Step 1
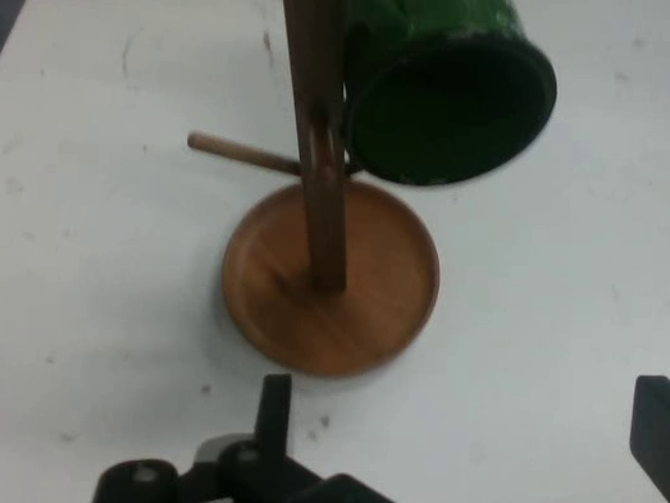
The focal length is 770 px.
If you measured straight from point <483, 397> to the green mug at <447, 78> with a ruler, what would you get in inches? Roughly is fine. 9 in
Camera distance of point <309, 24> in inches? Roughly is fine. 12 in
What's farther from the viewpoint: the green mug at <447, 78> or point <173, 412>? point <173, 412>
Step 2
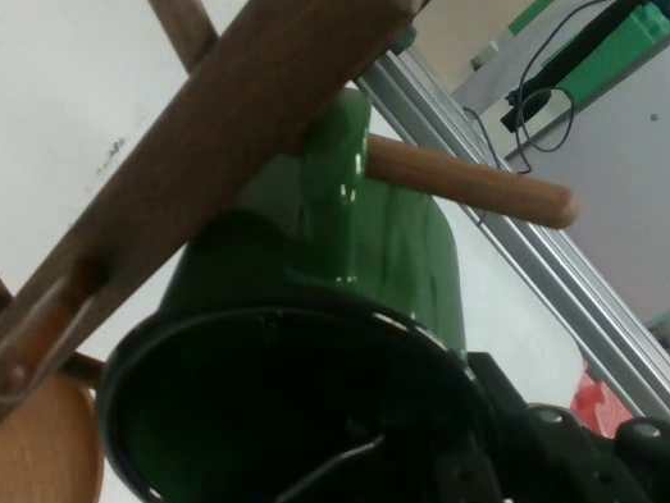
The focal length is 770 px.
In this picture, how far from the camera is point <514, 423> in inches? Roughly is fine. 5 in
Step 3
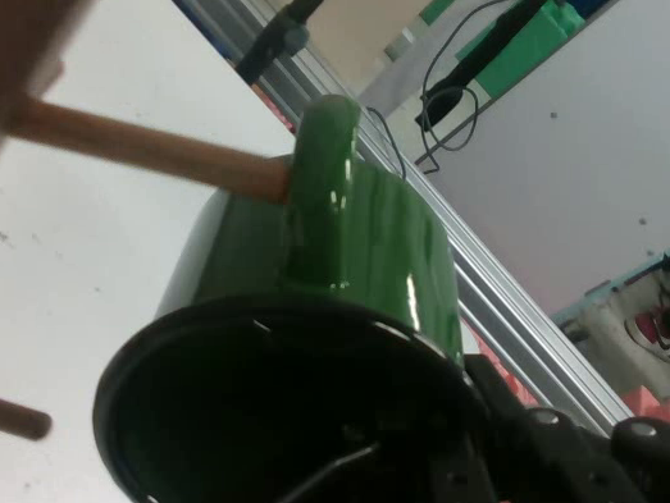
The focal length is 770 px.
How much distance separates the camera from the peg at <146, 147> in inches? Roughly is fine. 6 in
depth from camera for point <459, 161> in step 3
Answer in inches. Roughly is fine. 43 in
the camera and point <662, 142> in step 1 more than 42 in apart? no
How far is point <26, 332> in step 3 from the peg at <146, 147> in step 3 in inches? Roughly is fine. 13 in
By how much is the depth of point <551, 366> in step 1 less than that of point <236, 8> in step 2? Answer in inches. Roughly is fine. 6 in
